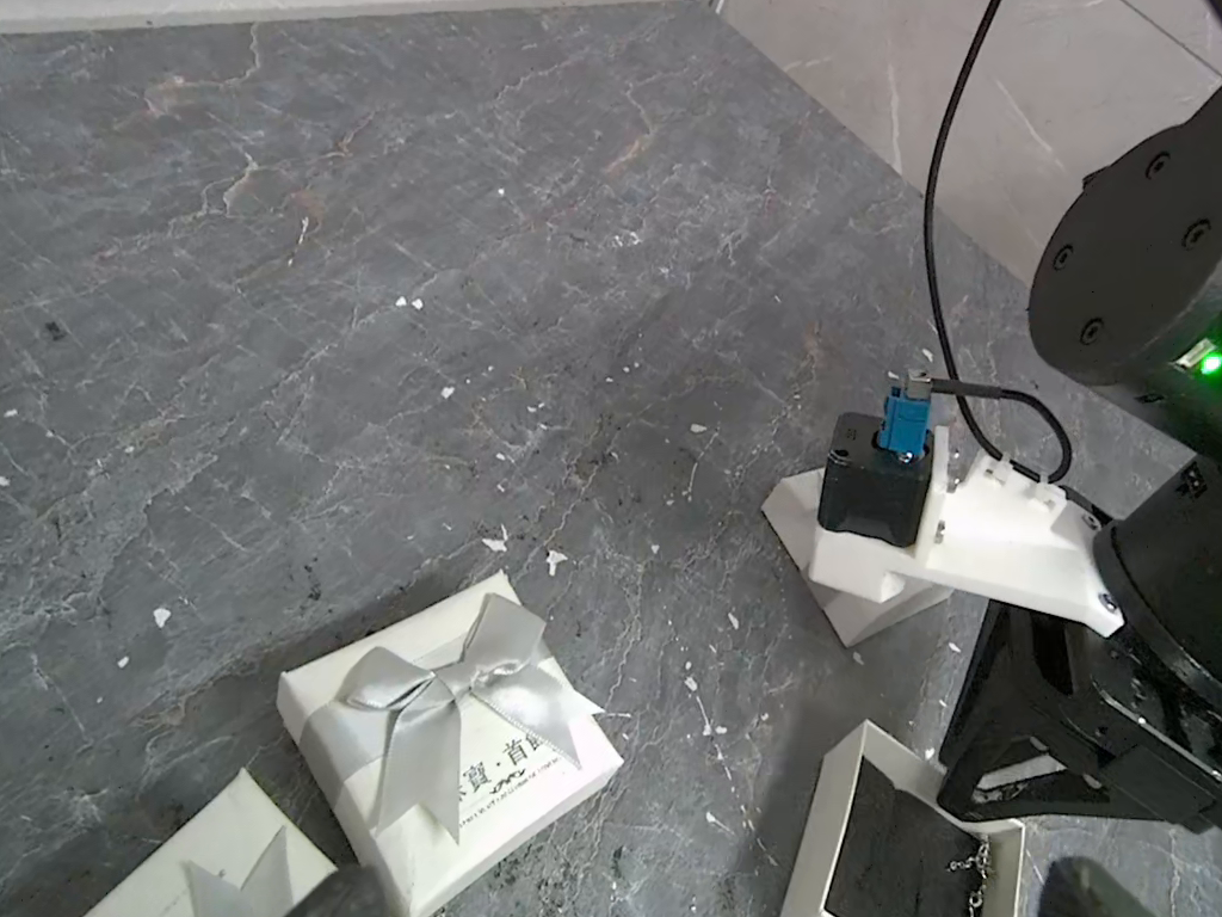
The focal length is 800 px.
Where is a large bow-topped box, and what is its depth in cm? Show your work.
Position in the image: (440, 724)
Edges: (389, 628), (517, 846)
Span in pixels = √((517 − 389)² + (846 − 628)²) = 253 px
Physical span ≈ 7.3 cm
Depth = focal length × physical span ÷ span in pixels = 800 × 7.3 ÷ 253 = 23.1 cm
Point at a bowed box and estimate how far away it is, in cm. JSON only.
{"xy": [528, 783], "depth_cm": 23.7}
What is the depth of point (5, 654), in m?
0.236
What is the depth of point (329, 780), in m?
0.226
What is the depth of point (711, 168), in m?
0.572
